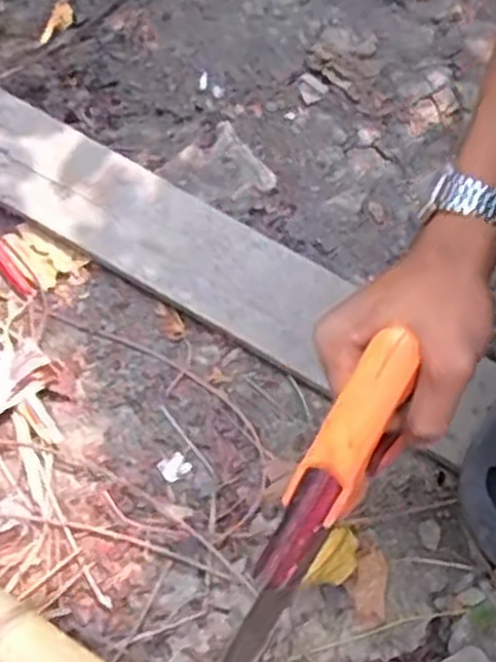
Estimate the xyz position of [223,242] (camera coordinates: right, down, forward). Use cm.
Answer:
(-1.9, -7.5, 70.0)

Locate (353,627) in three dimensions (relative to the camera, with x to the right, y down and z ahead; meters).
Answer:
(0.080, 0.223, 0.582)

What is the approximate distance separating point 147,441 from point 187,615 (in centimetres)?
14.3

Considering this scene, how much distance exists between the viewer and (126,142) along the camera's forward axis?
0.776 meters

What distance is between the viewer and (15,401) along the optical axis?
66.6cm

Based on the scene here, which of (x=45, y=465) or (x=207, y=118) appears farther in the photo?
(x=207, y=118)

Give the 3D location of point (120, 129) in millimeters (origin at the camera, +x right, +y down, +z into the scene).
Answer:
(-115, -187, 789)

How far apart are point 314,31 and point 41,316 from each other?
383 millimetres

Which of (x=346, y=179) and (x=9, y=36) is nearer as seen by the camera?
(x=346, y=179)

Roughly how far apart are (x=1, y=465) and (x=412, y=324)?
40.5cm

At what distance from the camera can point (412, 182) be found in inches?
28.64

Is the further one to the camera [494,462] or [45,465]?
[45,465]

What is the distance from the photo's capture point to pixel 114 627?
23.71 inches

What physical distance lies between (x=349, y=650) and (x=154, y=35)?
605 millimetres

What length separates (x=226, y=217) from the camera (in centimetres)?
71.2

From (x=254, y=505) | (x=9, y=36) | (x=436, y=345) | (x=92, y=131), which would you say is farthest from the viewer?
(x=9, y=36)

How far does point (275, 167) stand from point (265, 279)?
117 millimetres

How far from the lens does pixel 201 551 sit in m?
0.614

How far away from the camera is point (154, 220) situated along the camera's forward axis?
2.349 ft

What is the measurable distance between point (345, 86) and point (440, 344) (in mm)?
462

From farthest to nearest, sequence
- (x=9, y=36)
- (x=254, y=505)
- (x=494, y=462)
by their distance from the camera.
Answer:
(x=9, y=36), (x=254, y=505), (x=494, y=462)

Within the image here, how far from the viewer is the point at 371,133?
29.88 inches

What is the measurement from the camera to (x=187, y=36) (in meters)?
0.817
